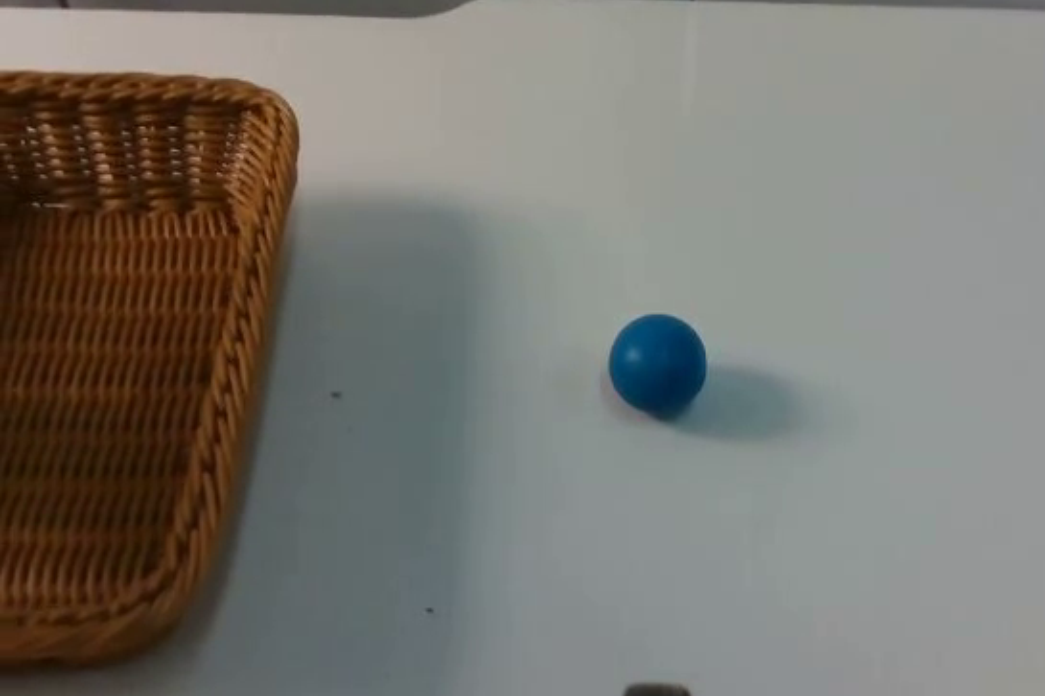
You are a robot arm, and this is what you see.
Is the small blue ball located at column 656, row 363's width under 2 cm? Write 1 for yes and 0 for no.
0
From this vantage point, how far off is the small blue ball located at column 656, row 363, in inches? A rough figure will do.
20
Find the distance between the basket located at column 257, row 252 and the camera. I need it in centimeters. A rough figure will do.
49
